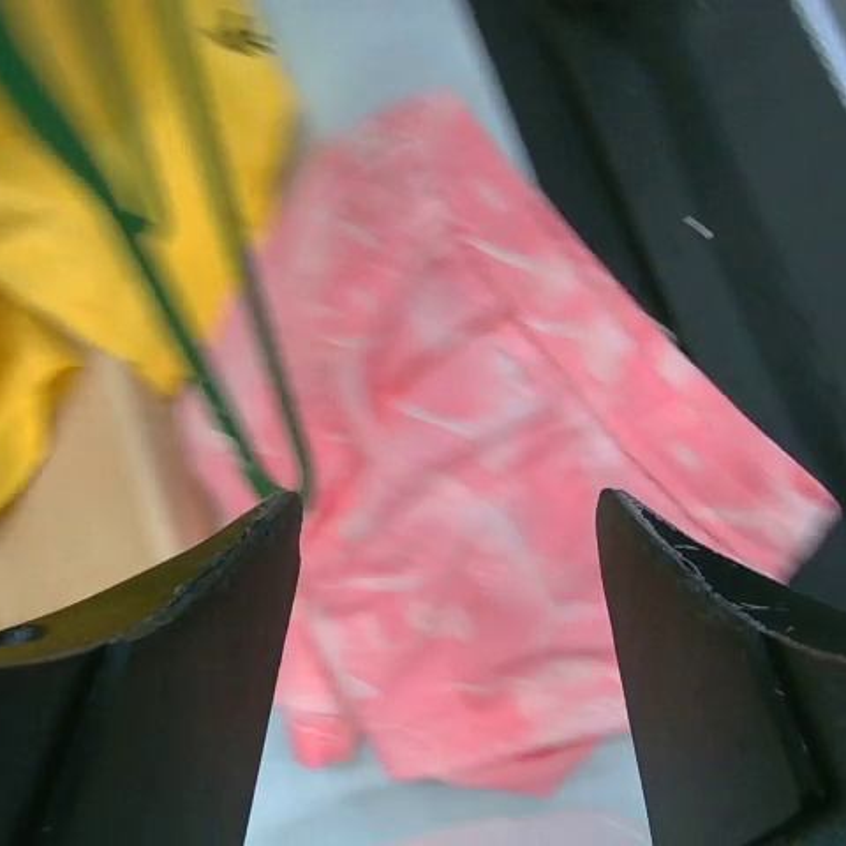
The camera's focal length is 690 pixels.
Determine if the pink fabric at column 483, row 383 is positioned left of the end effector. (Y/N)
Answer: N
How far ahead of the fingertips, along the gripper's axis, is the pink fabric at column 483, row 383 (cm)? Roughly is fine.
Answer: approximately 16 cm
